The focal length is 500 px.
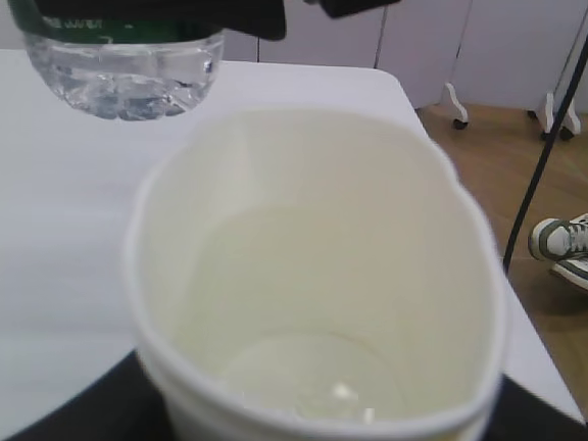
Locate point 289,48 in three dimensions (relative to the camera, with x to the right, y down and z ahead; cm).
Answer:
(-1.5, -55.7, 162.1)

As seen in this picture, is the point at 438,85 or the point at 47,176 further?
the point at 438,85

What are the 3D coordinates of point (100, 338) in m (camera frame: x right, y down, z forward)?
(-0.087, 0.053, 0.228)

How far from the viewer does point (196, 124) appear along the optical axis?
39.3cm

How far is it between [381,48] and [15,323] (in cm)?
170.1

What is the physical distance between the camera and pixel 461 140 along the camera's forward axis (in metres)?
1.869

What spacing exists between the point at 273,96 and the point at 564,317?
1.066m

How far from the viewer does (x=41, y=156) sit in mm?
340

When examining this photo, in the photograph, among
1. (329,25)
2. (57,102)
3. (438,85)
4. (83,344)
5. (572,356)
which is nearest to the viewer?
(83,344)

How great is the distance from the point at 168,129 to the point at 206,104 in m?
0.052

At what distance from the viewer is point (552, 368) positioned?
0.782 ft

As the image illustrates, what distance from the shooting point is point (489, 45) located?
1840 mm

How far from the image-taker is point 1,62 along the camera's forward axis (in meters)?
0.456

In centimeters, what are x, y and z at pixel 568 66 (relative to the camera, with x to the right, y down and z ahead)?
(106.1, -59.5, 195.5)

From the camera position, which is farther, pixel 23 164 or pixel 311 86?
pixel 311 86

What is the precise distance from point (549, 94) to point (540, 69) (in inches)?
4.89

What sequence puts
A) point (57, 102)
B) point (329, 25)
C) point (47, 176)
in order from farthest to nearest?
point (329, 25)
point (57, 102)
point (47, 176)

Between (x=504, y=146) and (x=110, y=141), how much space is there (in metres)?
1.777

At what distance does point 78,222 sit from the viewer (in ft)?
0.951

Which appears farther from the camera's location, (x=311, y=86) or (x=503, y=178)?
(x=503, y=178)

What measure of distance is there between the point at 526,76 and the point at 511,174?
49.2 centimetres

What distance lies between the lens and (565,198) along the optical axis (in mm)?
1622

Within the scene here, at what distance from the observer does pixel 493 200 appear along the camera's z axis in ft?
5.200
